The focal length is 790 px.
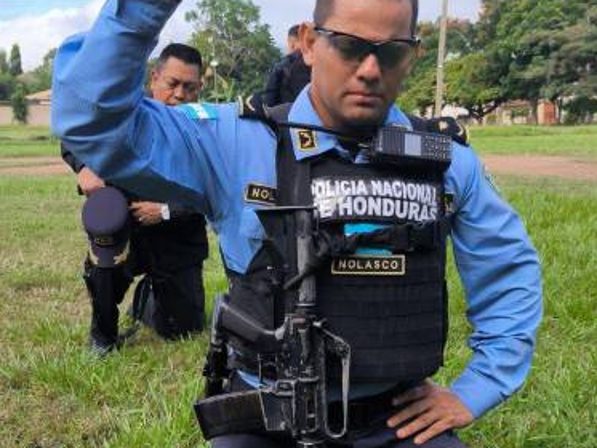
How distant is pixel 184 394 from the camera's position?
3.24 m

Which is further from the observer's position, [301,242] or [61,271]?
[61,271]

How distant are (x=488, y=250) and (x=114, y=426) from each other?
1.65m

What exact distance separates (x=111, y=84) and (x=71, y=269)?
450 cm

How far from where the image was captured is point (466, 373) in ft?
7.17

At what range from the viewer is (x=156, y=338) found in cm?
428

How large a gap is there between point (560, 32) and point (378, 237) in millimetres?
50872

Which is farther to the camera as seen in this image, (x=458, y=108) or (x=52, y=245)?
(x=458, y=108)

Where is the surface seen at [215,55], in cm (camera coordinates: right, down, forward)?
(-726, -1474, 6861)

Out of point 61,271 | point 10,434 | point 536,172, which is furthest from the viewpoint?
point 536,172

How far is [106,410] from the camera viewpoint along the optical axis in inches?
124

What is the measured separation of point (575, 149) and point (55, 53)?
1960cm

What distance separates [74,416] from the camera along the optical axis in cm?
315

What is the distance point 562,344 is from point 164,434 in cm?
199

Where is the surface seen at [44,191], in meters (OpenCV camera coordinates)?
(-3.88, -0.50, 12.09)

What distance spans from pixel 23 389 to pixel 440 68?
2725 centimetres

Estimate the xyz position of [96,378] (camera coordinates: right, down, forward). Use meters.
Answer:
(-0.87, 0.66, 3.45)

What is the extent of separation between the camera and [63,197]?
1126cm

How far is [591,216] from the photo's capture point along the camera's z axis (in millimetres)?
6802

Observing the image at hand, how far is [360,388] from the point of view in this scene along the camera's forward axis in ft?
6.63

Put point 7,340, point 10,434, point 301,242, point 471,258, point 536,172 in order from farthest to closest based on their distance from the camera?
point 536,172
point 7,340
point 10,434
point 471,258
point 301,242

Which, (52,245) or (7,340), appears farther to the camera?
(52,245)

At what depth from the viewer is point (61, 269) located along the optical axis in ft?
19.5
